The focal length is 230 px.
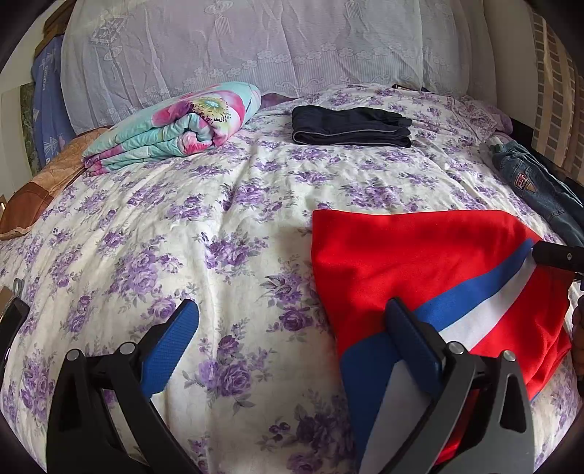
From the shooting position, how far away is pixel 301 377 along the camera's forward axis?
0.360 feet

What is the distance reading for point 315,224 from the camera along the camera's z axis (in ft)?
0.572

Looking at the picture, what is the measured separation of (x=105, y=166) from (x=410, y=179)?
0.652 metres

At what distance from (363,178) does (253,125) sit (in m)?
0.402

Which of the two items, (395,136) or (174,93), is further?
(174,93)

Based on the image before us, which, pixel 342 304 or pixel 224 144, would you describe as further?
pixel 224 144

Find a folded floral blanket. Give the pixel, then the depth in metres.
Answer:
[175, 124], 0.361 metres

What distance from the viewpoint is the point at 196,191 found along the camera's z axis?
25.0 cm

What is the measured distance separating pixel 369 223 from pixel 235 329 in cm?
11.8

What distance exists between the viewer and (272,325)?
0.455 ft

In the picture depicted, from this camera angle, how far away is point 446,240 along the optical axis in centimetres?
13.4

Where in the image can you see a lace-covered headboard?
[256, 40]

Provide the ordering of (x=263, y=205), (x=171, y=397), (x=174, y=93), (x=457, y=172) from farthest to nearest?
(x=174, y=93)
(x=457, y=172)
(x=263, y=205)
(x=171, y=397)

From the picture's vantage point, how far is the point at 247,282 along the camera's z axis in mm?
167

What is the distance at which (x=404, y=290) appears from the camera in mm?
116

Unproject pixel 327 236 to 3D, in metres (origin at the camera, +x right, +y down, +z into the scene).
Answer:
(0.028, -0.002, 0.164)

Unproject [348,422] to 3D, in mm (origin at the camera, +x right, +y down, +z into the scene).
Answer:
(31, 97, 85)

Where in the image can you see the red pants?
(420, 263)

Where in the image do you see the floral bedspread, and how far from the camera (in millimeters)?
(237, 204), 242 millimeters

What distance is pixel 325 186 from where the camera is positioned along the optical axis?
275 millimetres

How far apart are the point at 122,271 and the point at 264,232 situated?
140 millimetres
